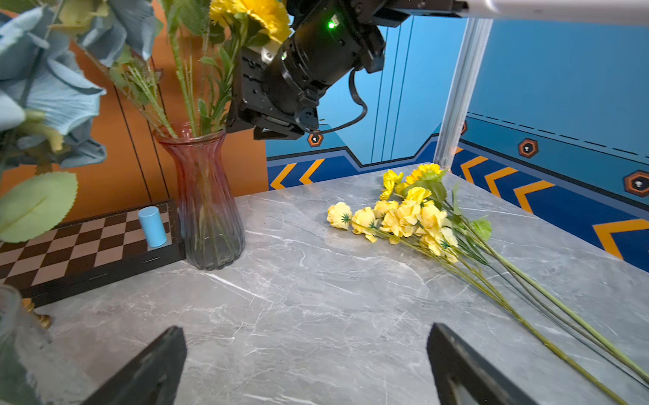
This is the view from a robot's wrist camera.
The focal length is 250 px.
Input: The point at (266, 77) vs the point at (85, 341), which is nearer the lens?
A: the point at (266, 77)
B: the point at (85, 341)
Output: A: the point at (266, 77)
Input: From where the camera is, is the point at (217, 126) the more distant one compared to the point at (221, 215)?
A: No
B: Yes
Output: A: No
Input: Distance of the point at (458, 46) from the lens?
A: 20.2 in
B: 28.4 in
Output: B: 28.4 in
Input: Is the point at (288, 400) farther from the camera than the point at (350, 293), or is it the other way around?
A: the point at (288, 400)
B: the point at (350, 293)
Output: B: the point at (350, 293)
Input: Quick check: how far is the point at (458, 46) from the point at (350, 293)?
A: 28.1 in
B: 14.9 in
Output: A: 28.1 in
